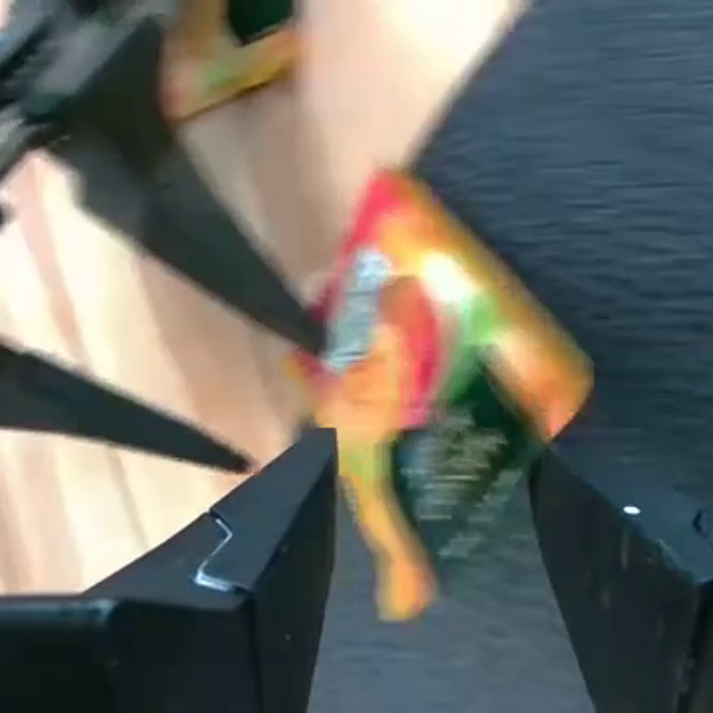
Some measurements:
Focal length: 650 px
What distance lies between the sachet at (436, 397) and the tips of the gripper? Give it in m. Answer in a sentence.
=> The distance separating the sachet at (436, 397) from the fingertips is 0.020 m.
